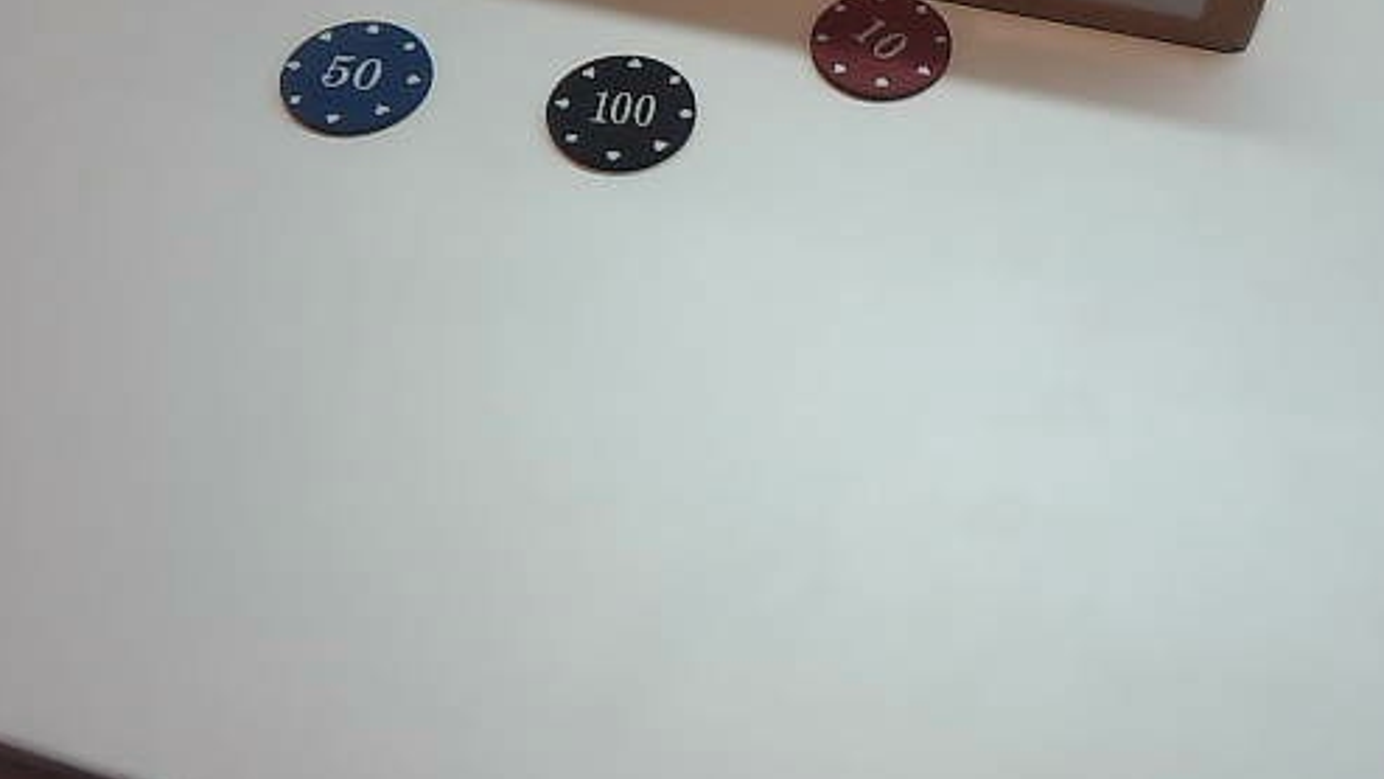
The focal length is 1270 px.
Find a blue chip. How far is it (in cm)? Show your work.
Pixel: (357, 79)
Endpoints: (281, 78), (432, 78)
Size in the image = 432 − 281 = 151 px
Real size ≈ 3.9 cm
Depth = focal length × real size / size in the image = 1270 × 3.9 / 151 = 32.8 cm
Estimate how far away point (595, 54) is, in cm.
34.2
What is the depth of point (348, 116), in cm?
32.7
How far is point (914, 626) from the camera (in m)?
0.263
